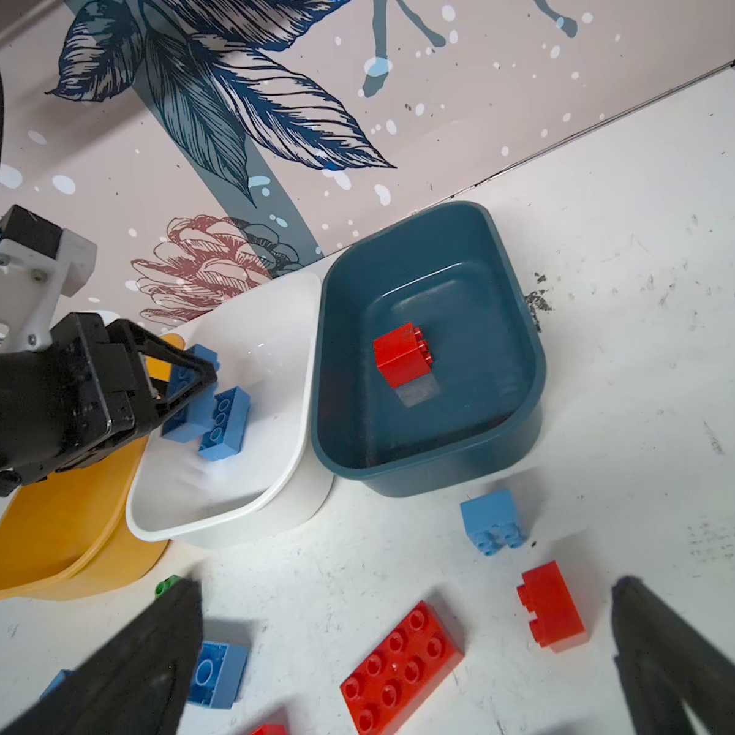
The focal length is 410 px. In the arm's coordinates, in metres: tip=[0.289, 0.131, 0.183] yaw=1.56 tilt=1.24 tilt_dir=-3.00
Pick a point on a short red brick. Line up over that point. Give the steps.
Short red brick: pixel (554, 614)
Where the gripper would land: (543, 684)
Offset right in the image: about 0.016 m
Offset up in the image: about 0.022 m
Image right, in the arm's axes = (cos(yaw), sin(yaw)) = (cos(1.56), sin(1.56)) = (0.011, 1.000)
Image up, in the arm's axes = (-sin(yaw), cos(yaw)) = (-1.000, 0.011)
Move = offset right * image right + offset up * image up = 0.016 * (0.011, 1.000) + 0.022 * (-1.000, 0.011) = (-0.022, 0.016) m
Target = tip + move = (0.289, 0.131) + (-0.022, 0.016) = (0.267, 0.147) m
Distance to move = sqrt((-0.022)^2 + 0.016^2) = 0.027 m
Lined up before moving (within 0.02 m)? 0.027 >= 0.02, so no
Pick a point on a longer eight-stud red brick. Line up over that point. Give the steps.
Longer eight-stud red brick: pixel (400, 662)
Where the gripper would land: (543, 684)
Offset right in the image: about -0.072 m
Offset up in the image: about 0.011 m
Image right, in the arm's axes = (cos(yaw), sin(yaw)) = (cos(1.56), sin(1.56)) = (0.011, 1.000)
Image up, in the arm's axes = (-sin(yaw), cos(yaw)) = (-1.000, 0.011)
Move = offset right * image right + offset up * image up = -0.072 * (0.011, 1.000) + 0.011 * (-1.000, 0.011) = (-0.012, -0.072) m
Target = tip + move = (0.289, 0.131) + (-0.012, -0.072) = (0.277, 0.059) m
Distance to move = sqrt((-0.012)^2 + (-0.072)^2) = 0.073 m
Lined up before moving (within 0.02 m)? 0.073 >= 0.02, so no
